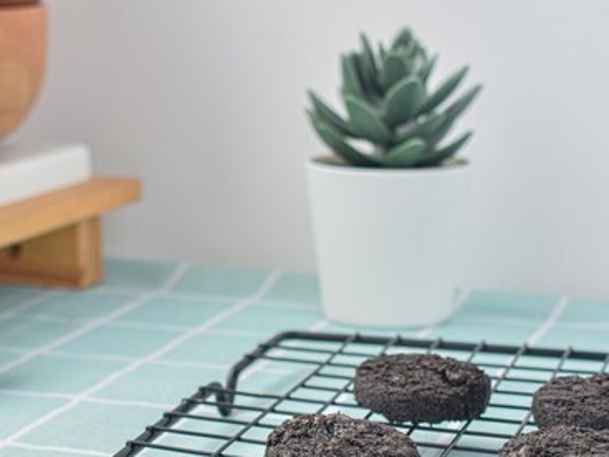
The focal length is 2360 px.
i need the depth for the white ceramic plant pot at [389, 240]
113.6 centimetres
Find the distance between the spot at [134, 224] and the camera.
129.2 centimetres
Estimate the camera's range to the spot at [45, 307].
118.9 centimetres
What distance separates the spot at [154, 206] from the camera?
128.6 centimetres
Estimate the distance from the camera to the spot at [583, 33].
119.0 centimetres
